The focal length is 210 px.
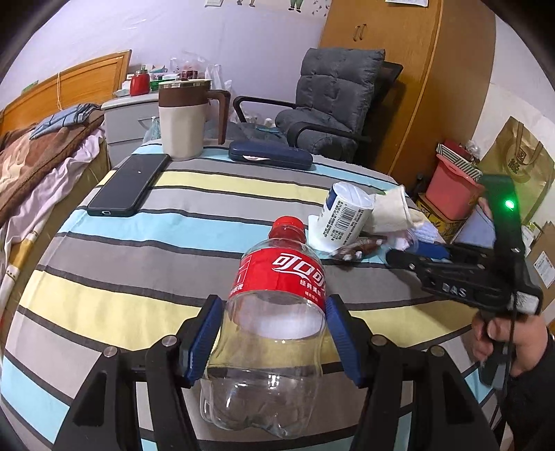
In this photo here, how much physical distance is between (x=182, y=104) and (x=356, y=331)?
335 millimetres

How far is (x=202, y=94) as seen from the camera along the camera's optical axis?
0.248 m

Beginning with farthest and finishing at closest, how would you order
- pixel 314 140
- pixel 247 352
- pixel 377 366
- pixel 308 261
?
1. pixel 314 140
2. pixel 308 261
3. pixel 247 352
4. pixel 377 366

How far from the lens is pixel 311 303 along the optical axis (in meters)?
0.103

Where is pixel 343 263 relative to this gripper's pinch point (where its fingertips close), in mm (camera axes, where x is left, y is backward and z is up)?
(-70, -79, 13)

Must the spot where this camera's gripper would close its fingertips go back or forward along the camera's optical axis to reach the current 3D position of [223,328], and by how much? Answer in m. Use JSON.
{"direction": "back", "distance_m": 0.030}

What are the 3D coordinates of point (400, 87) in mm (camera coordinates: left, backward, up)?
(-422, -479, 522)

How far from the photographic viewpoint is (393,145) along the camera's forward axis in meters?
0.601

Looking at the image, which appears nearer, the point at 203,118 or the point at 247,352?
the point at 247,352

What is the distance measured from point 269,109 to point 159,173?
3.251 ft

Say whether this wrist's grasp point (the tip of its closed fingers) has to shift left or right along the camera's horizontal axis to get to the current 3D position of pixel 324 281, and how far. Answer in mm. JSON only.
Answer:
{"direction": "right", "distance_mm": 30}

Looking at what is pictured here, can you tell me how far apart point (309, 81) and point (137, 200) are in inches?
28.02

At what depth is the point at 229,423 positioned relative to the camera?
0.222 ft

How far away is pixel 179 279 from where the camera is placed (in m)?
0.156

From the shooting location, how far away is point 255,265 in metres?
0.117

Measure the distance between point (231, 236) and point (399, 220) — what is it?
176 mm

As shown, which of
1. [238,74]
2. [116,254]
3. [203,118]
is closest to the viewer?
[116,254]

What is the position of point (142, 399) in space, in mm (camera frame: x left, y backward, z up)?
(82, -85, -96)

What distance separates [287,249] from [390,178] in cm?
45.7

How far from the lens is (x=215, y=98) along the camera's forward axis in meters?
0.259

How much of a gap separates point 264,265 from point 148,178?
0.751 ft

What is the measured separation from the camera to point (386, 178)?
1.447 feet

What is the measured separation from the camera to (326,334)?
0.488 ft

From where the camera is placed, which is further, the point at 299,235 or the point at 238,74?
the point at 238,74

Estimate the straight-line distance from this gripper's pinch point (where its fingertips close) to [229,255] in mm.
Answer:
73

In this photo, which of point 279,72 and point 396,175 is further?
point 279,72

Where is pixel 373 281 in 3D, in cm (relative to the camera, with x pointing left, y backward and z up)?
(-9.9, -19.9, -3.9)
